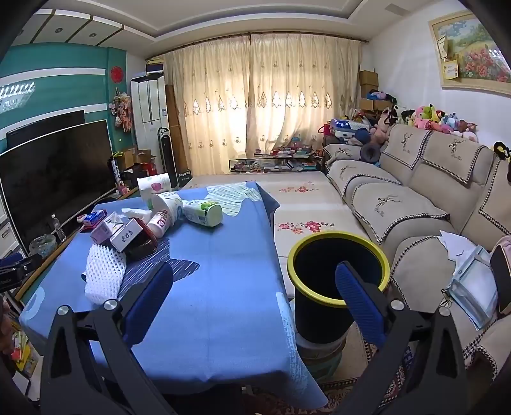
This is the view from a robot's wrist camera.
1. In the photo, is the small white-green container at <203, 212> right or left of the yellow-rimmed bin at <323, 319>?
Left
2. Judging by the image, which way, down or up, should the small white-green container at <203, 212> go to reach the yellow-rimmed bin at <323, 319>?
Down
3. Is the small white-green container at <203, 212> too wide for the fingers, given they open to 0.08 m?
Nope
